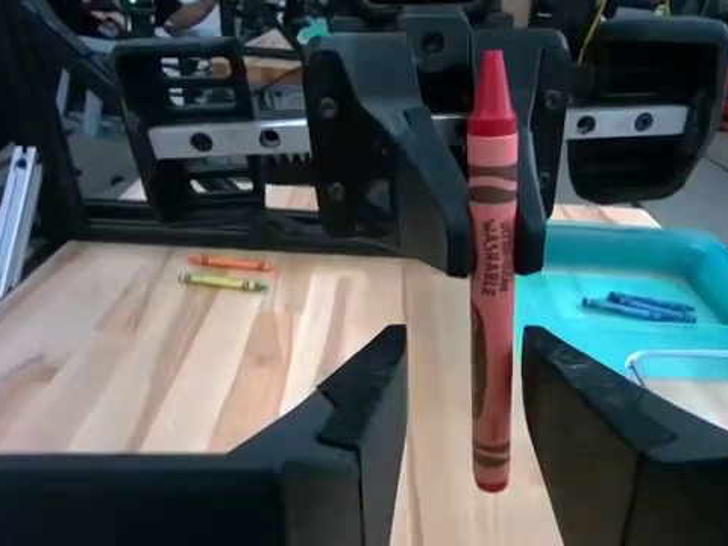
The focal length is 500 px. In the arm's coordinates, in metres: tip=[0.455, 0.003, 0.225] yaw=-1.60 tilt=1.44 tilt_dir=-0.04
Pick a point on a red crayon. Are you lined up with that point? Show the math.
Red crayon: pixel (489, 273)
Spot straight below the gripper: (473, 353)
Offset right in the image ≈ -0.001 m
Offset up in the image ≈ -0.005 m (measured parallel to the ground, though from here the point appears above the landing spot)
Image right, in the arm's axes = (cos(yaw), sin(yaw)) = (cos(-1.60), sin(-1.60)) = (-0.029, -1.000)
Image up, in the arm's axes = (-sin(yaw), cos(yaw)) = (1.000, -0.029)
Move = offset right × image right + offset up × image up = -0.001 × (-0.029, -1.000) + (-0.005) × (1.000, -0.029) = (-0.005, 0.001) m
Goal = tip + move = (0.455, 0.003) + (-0.005, 0.001) = (0.450, 0.004) m
Length of the move = √((-0.005)² + 0.001²) = 0.005 m
Lined up (within 0.02 m)? 0.005 < 0.02, so yes
